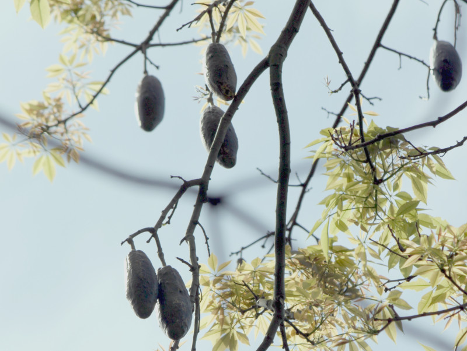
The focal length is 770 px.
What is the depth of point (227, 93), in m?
1.590
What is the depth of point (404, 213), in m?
1.628
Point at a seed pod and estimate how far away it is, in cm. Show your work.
Location: (173, 304)
Edges: (168, 266), (178, 339)
Size in pixels = √((178 - 168)² + (339 - 266)²) = 74 px
True size ≈ 13.1 cm
Depth = focal length · true size / size in pixels = 770 · 13.1 / 74 = 136.3 cm
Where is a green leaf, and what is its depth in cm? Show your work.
Location: (325, 241)
Edges: (326, 261), (328, 219)
Size in pixels = √((328 - 326)² + (261 - 219)²) = 42 px
True size ≈ 9.2 cm
Depth = focal length · true size / size in pixels = 770 · 9.2 / 42 = 168.7 cm
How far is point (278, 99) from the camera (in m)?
1.548
